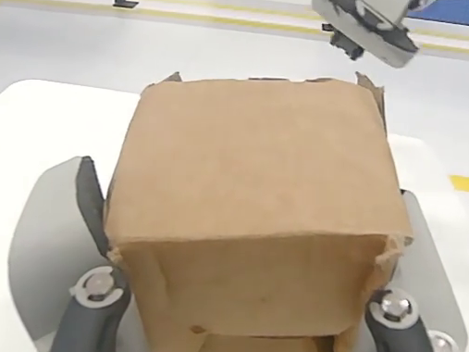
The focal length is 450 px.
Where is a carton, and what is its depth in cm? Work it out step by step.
Location: (256, 211)
Endpoints: (111, 254), (398, 254)
Size in pixels = 398 − 111 = 287 px
Actual size ≈ 6.1 cm
Depth = focal length × actual size ÷ size in pixels = 450 × 6.1 ÷ 287 = 9.6 cm
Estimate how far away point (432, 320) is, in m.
0.093
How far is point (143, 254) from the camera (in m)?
0.095
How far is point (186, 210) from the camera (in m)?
0.097
